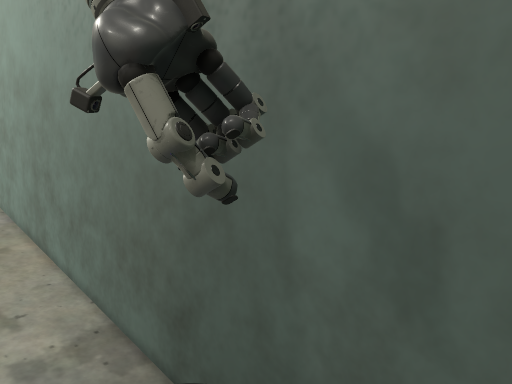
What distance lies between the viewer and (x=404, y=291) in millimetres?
662

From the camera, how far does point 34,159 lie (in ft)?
5.85

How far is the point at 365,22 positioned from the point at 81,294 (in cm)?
131.8

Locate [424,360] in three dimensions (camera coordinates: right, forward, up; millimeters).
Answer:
(251, 649, -251)

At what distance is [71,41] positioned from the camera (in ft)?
4.69

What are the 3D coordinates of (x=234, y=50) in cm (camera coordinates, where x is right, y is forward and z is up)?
(-4.4, 88.1, 28.7)

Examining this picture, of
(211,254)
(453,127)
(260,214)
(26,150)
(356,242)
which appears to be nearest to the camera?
(453,127)

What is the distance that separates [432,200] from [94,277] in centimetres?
119.5

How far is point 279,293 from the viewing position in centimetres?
85.2

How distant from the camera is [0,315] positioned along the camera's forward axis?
1350mm

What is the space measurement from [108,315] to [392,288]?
1043 mm

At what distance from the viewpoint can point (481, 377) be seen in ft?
1.94

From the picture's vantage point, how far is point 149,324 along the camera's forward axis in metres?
1.23

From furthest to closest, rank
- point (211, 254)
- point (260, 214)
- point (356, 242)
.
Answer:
1. point (211, 254)
2. point (260, 214)
3. point (356, 242)

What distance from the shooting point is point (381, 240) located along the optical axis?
68.2cm

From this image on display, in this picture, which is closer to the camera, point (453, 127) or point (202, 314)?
point (453, 127)

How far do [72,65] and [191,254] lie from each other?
0.82 metres

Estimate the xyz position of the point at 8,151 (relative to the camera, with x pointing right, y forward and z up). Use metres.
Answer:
(-1.153, 2.027, 0.189)

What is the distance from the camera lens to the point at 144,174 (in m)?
1.18

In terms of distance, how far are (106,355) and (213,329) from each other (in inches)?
16.49

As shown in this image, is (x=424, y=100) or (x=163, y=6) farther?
(x=424, y=100)

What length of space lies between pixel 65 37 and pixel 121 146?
50.7 cm

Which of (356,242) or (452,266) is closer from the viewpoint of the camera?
(452,266)
